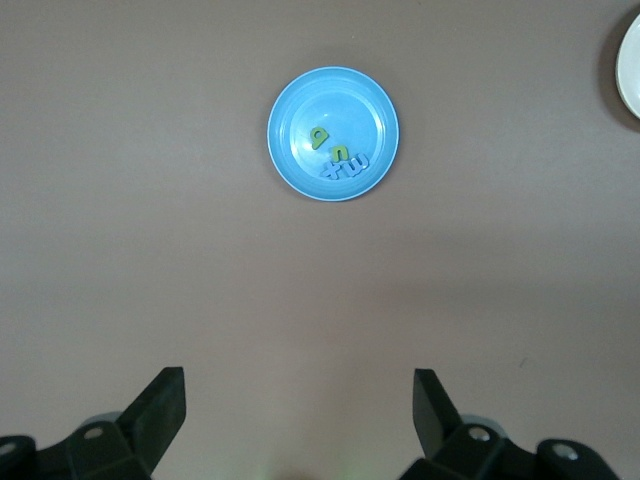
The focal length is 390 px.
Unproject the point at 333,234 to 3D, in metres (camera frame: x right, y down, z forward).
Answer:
(0.017, -0.016, 0.634)

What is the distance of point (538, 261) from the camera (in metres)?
0.631

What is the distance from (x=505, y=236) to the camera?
2.056 feet

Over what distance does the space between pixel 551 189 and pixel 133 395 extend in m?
0.793

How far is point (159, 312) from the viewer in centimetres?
66.3

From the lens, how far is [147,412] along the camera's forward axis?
119 mm

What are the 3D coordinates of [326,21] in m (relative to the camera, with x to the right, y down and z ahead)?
(0.005, -0.340, 0.587)

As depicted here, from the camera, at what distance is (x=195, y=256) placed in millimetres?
646

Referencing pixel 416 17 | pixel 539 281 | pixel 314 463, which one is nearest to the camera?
pixel 416 17

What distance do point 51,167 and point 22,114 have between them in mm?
92

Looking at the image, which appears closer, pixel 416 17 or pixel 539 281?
pixel 416 17

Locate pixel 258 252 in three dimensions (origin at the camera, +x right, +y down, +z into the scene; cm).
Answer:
(-10.7, 1.4, 64.2)

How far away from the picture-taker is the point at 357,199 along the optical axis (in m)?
0.624

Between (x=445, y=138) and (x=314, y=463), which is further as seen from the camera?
(x=314, y=463)

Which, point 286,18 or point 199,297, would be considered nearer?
point 286,18

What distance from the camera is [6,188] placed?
2.092 ft

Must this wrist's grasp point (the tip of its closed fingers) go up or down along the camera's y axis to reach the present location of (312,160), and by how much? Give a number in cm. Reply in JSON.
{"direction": "up", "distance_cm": 19.4}

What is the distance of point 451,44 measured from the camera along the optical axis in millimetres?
586

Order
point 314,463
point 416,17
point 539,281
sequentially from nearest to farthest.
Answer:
point 416,17 → point 539,281 → point 314,463

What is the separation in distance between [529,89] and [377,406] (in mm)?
574

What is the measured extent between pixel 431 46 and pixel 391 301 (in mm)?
405

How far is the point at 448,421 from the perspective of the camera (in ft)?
0.375

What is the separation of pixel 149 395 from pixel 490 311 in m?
0.623

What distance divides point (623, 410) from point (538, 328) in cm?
21.4

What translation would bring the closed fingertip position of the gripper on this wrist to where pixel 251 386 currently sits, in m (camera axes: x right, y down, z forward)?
(-0.115, 0.187, 0.514)

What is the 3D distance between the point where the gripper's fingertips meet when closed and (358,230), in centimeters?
48.0

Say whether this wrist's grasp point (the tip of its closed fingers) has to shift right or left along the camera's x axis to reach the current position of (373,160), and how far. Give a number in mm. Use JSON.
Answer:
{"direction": "right", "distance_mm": 88}
